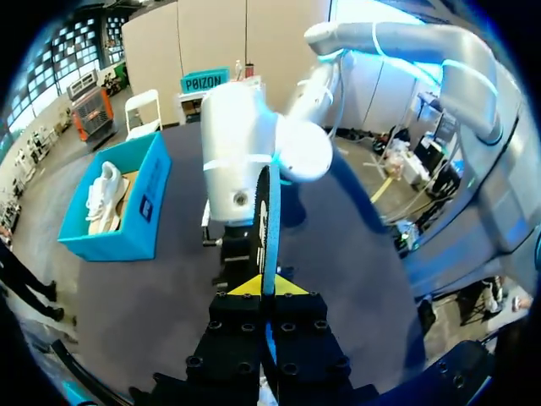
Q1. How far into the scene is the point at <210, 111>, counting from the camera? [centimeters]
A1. Close to 20.3cm.

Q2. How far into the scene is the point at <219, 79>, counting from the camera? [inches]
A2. 45.9in.

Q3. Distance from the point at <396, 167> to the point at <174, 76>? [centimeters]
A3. It's about 276.2cm.

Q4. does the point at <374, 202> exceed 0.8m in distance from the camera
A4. yes

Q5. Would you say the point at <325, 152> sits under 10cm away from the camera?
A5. no

